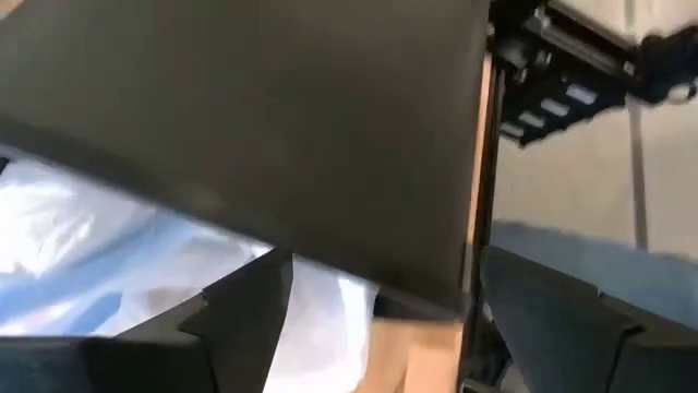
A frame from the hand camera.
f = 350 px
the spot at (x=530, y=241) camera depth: 503 millimetres
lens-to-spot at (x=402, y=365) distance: 310 millimetres
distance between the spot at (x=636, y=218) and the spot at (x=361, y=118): 1664 millimetres
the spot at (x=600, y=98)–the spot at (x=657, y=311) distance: 300 millimetres
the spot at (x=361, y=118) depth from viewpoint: 150 millimetres
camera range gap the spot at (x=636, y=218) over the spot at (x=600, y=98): 860 millimetres
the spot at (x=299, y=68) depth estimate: 146 millimetres
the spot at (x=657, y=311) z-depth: 434 millimetres
